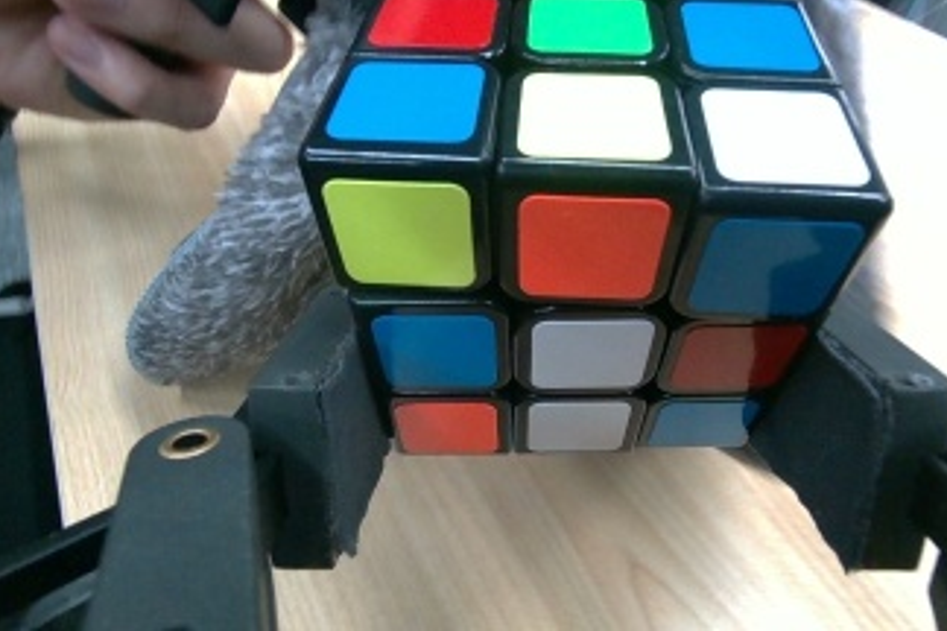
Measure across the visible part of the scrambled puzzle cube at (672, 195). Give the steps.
Physical span ≈ 5.9 cm
Endpoints: (311, 195), (887, 195)
Span in the image = 887 − 311 = 576 px
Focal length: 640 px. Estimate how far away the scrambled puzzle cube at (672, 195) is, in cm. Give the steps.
Distance = focal length × physical span / span in the image = 640 × 5.9 / 576 = 6.6 cm
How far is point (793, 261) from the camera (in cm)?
6.9
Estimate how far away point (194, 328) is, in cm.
16.6
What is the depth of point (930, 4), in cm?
160.6
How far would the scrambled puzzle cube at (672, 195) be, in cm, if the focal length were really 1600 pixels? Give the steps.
Distance = focal length × physical span / span in the image = 1600 × 5.9 / 576 = 16.4 cm
